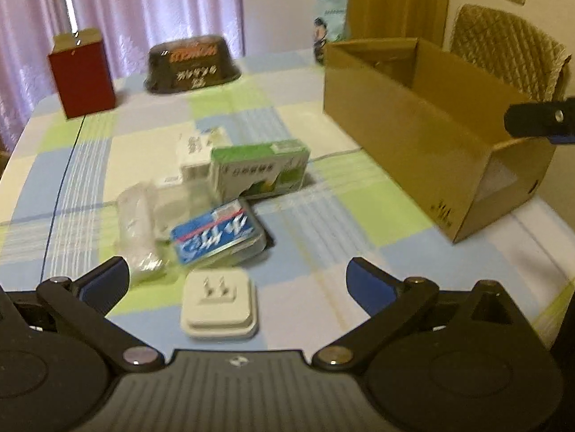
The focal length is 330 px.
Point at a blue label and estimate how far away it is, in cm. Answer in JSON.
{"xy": [207, 233], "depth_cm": 31.3}
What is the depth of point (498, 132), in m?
0.40
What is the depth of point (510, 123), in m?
0.14
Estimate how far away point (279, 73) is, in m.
0.71
